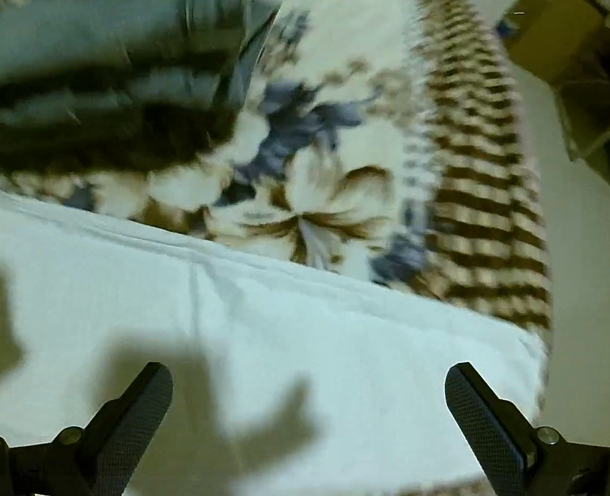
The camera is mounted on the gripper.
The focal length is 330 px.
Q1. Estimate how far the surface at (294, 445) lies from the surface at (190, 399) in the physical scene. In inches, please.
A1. 2 inches

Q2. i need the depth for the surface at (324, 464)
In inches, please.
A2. 5 inches

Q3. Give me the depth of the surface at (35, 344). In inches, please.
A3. 5 inches

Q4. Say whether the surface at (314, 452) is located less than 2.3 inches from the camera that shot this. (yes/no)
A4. No

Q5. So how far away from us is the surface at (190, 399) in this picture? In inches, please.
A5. 5 inches

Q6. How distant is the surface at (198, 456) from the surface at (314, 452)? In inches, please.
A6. 2 inches

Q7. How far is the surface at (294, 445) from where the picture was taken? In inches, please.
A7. 5 inches

